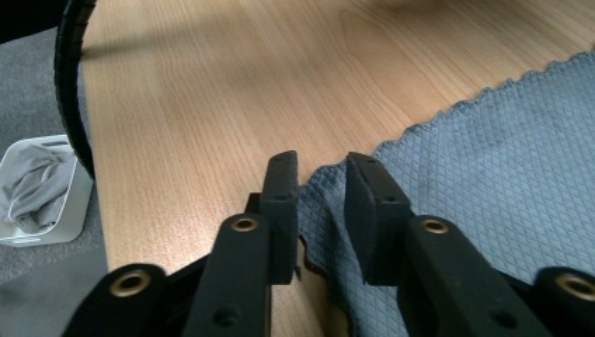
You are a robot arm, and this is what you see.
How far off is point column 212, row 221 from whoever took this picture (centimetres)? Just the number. 11.4
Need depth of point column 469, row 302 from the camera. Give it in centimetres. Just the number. 4.9
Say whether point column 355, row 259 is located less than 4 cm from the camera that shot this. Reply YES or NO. NO.
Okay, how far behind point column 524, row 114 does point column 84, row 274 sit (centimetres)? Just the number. 5.0
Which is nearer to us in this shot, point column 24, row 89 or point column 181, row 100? point column 181, row 100
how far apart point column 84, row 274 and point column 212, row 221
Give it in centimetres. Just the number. 12.0
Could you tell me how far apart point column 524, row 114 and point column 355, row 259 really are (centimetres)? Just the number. 9.9
